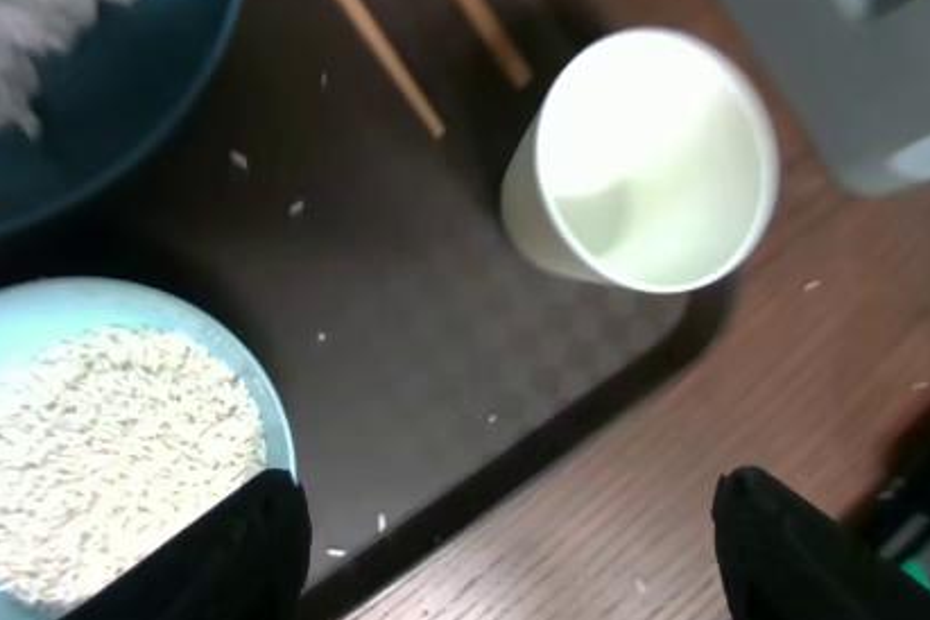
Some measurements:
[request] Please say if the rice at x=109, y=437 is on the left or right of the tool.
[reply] Left
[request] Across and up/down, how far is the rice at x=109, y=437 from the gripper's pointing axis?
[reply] Left 127 millimetres / down 86 millimetres
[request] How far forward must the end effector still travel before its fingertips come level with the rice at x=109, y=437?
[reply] Roughly 113 millimetres
